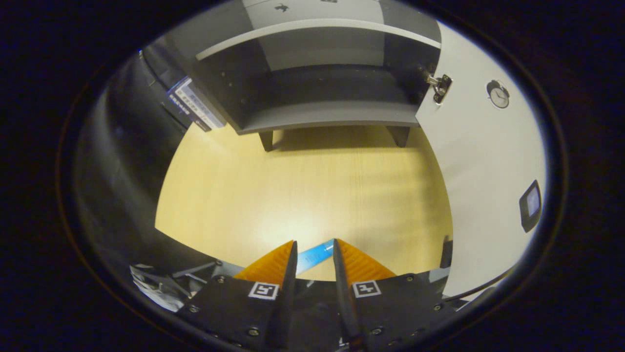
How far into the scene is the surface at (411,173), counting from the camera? 30.5 cm.
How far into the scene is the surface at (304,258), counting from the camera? 27.3 cm.
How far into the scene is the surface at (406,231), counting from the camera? 27.0 cm.
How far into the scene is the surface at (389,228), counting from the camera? 28.0 cm.
